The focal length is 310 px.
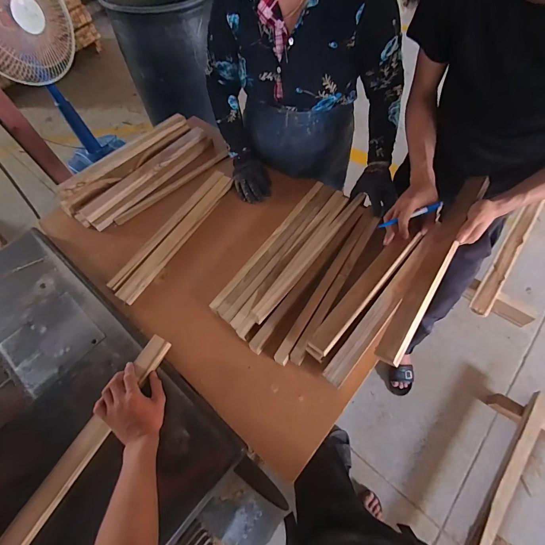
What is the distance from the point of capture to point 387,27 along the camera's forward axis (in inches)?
28.01

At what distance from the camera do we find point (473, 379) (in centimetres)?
135.8

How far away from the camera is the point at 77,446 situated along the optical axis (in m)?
0.589

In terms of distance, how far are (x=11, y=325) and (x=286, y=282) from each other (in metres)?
0.664

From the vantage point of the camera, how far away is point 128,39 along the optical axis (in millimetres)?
1437

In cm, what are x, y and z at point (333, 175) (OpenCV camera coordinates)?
(20.3, -32.2, 102.7)

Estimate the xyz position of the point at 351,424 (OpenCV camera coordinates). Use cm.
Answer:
(33.1, 63.5, 130.0)

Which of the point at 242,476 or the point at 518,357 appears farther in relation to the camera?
the point at 518,357

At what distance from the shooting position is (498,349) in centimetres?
142.6

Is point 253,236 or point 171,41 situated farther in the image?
point 171,41

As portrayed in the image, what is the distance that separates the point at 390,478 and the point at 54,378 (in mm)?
1232

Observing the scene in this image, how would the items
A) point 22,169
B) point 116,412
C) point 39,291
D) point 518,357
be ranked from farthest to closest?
point 22,169 > point 518,357 > point 39,291 > point 116,412

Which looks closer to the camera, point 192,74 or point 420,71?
point 420,71

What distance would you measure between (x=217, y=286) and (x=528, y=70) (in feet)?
2.398

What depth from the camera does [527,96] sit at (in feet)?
1.741

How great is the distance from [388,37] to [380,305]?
0.624 m

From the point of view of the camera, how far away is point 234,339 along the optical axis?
0.722 meters

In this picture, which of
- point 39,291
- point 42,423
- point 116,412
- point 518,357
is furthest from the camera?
point 518,357

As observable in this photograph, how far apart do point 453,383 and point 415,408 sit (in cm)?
20.3

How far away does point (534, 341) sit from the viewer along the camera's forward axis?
4.795 ft

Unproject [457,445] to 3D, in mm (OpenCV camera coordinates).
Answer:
(763, 714, 1281)

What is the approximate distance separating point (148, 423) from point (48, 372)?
0.290m

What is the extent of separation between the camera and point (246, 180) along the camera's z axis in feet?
3.010
